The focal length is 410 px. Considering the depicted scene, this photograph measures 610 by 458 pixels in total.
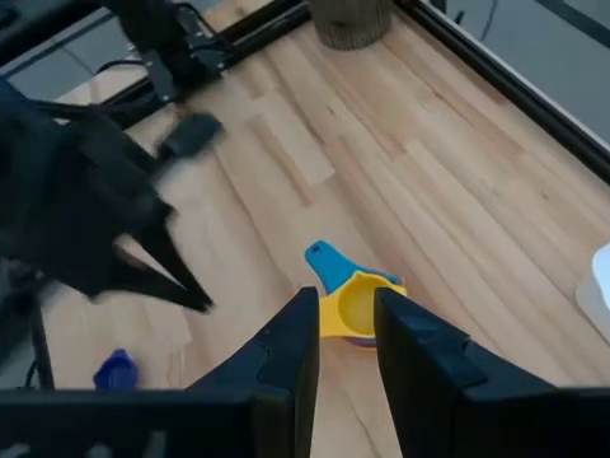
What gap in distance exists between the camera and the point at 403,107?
600 mm

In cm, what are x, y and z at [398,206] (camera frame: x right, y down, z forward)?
(12.1, -2.9, 53.2)

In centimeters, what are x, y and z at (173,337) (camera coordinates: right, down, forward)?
(-16.9, 14.0, 52.9)

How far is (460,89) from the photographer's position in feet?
1.93

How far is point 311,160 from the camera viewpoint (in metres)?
0.60

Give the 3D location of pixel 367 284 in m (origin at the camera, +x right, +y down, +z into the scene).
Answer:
(0.066, 0.058, 0.431)

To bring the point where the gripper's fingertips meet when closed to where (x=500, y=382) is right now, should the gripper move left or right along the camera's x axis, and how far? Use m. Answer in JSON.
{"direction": "right", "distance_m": 0.017}

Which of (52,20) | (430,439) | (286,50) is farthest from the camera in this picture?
(52,20)

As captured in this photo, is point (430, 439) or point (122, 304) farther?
point (122, 304)

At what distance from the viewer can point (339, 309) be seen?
16.60 inches

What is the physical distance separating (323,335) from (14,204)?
30.3cm

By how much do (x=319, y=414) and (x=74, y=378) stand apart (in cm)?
33.1

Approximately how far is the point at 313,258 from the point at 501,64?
39.8cm

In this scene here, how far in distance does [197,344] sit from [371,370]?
21.9 cm

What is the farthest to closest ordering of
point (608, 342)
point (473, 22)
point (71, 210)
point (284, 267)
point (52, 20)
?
1. point (473, 22)
2. point (52, 20)
3. point (284, 267)
4. point (608, 342)
5. point (71, 210)

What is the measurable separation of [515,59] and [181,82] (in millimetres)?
1521

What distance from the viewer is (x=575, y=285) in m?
0.44

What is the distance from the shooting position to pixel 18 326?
21.6cm

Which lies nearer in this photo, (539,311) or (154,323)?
(539,311)

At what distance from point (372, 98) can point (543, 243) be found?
315 millimetres

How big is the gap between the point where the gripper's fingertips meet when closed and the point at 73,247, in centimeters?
15.4

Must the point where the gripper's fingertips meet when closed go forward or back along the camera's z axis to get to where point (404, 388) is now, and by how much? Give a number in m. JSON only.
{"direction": "back", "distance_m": 0.024}

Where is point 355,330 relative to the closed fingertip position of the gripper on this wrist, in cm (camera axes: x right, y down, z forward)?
(3.8, 8.2, 30.2)

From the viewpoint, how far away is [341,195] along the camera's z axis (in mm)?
560

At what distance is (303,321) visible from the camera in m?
0.08

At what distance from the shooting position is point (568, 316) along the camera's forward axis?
1.399 ft

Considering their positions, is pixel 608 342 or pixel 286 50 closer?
pixel 608 342
